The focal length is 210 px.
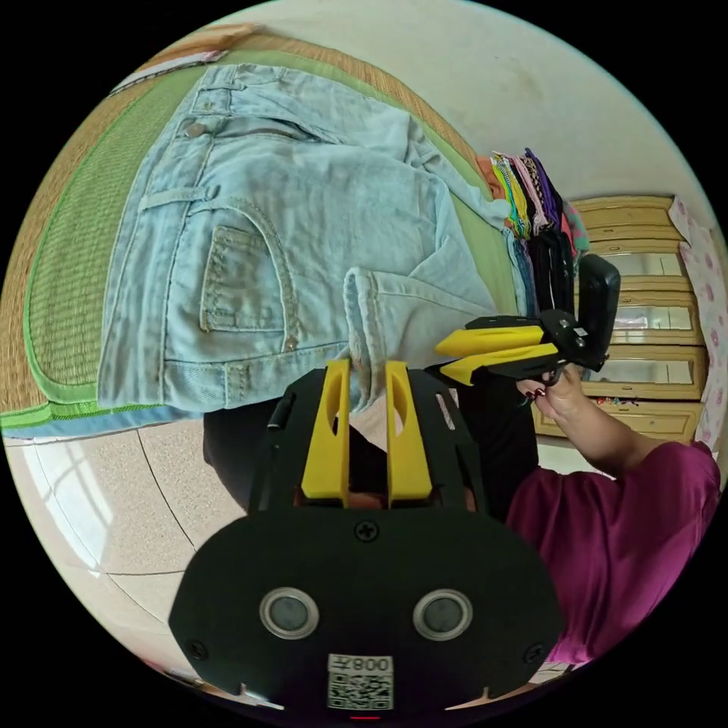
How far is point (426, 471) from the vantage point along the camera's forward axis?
0.07 m

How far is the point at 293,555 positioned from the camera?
1.59 inches

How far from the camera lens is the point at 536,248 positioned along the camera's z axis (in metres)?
0.86

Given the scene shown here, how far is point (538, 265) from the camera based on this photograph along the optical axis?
2.975 ft

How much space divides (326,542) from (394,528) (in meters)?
0.02

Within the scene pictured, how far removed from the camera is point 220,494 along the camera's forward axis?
804mm

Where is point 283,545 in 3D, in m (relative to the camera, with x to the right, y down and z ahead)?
(-0.022, 0.046, 0.042)

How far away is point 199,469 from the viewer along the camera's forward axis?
733mm

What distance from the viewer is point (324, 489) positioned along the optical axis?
0.203 feet

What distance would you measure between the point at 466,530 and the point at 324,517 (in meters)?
0.04

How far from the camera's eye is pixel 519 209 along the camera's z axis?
892 millimetres

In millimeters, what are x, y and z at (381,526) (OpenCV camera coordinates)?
(4, 42, 48)

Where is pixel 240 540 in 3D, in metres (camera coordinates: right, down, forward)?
(-0.035, 0.047, 0.041)

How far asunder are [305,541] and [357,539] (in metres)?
0.01

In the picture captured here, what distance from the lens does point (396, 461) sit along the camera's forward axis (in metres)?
0.07
